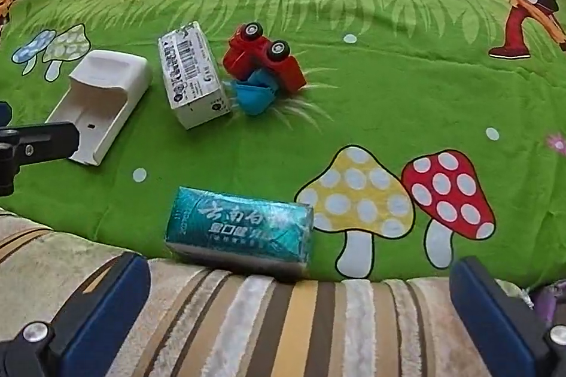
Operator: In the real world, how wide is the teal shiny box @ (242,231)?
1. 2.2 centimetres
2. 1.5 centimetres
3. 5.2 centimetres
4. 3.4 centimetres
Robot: 4. 3.4 centimetres
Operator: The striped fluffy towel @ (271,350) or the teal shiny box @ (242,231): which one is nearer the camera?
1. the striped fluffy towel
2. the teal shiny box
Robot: 1. the striped fluffy towel
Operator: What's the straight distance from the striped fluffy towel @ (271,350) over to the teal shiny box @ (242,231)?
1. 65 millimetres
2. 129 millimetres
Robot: 1. 65 millimetres
